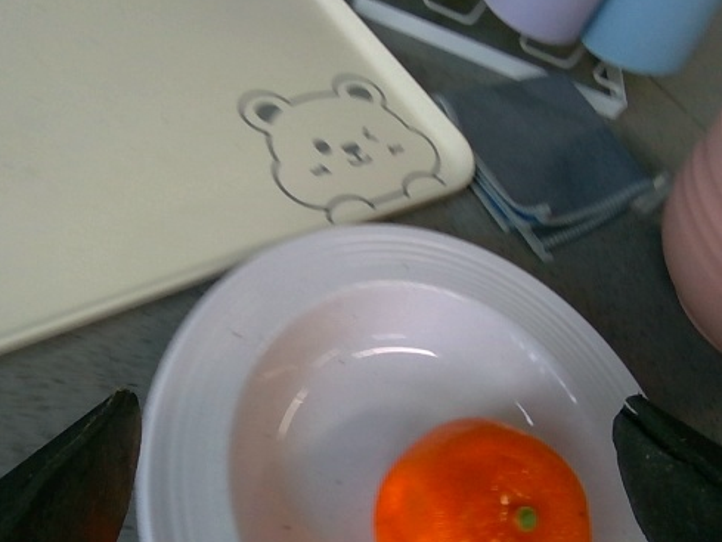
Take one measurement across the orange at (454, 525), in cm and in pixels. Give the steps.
Actual span ~ 7.0 cm
Edge pixels: (374, 525), (589, 525)
Apparent span = 589 - 374 = 215 px
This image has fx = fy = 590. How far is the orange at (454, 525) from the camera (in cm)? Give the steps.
Depth = focal length * actual span / apparent span = 590 * 7.0 / 215 = 19.2 cm
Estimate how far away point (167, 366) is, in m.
0.207
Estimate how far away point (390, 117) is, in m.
0.376
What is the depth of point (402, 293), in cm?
26.6
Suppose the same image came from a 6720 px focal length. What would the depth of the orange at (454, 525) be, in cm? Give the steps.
Depth = focal length * actual span / apparent span = 6720 * 7.0 / 215 = 218.8 cm
